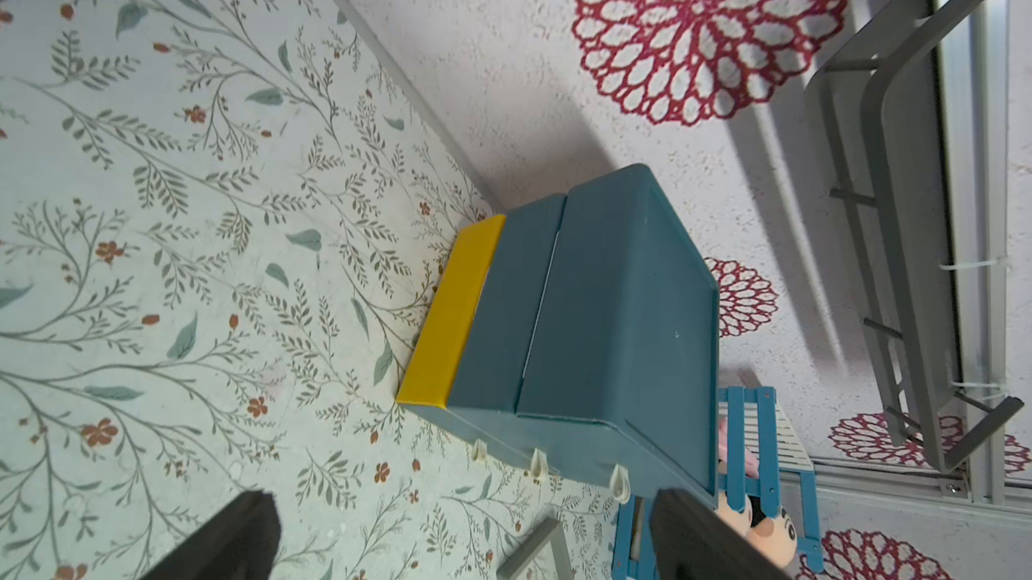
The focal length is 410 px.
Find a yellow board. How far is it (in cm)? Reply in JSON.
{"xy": [428, 381], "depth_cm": 36.8}
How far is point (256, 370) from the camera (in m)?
0.311
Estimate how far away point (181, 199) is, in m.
0.293
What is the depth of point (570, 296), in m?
0.316
